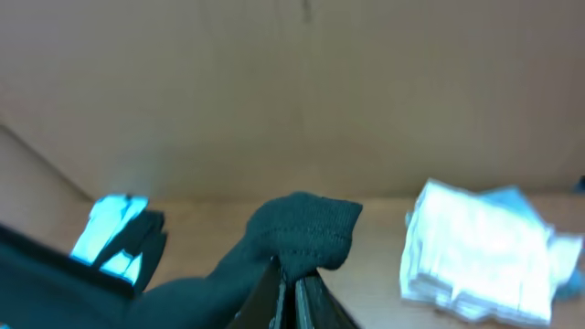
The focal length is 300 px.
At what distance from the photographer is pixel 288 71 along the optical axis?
1.931 feet

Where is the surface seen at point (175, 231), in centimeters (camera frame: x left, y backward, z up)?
(34.6, -89.7, -20.8)

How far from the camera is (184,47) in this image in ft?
1.894

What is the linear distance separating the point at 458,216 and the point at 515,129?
0.730 ft

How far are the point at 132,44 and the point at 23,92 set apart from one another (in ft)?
1.235

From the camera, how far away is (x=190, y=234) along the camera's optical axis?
0.876m

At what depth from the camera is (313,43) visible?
0.541 metres

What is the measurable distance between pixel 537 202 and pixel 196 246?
890mm

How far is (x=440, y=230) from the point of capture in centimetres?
61.5

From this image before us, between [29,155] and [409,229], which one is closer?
[409,229]

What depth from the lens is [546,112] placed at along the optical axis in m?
0.594

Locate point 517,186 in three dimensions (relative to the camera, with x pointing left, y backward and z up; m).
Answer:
(-0.582, -0.750, -0.061)

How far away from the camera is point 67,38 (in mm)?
596

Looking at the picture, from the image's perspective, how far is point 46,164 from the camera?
99.2 cm

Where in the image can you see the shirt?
[302,229]

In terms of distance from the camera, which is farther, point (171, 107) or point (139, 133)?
point (139, 133)

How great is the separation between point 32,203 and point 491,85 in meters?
1.315

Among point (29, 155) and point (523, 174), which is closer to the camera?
point (523, 174)
